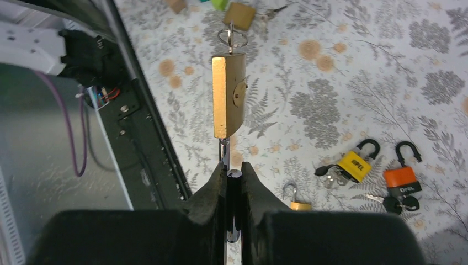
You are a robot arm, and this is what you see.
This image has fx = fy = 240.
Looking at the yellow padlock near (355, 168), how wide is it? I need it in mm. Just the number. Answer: 43
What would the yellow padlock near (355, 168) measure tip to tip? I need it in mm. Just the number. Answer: 83
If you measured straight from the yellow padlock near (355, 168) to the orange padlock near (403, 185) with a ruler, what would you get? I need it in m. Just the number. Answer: 0.079
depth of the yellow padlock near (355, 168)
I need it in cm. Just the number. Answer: 40.0
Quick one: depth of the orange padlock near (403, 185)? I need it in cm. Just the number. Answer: 38.6
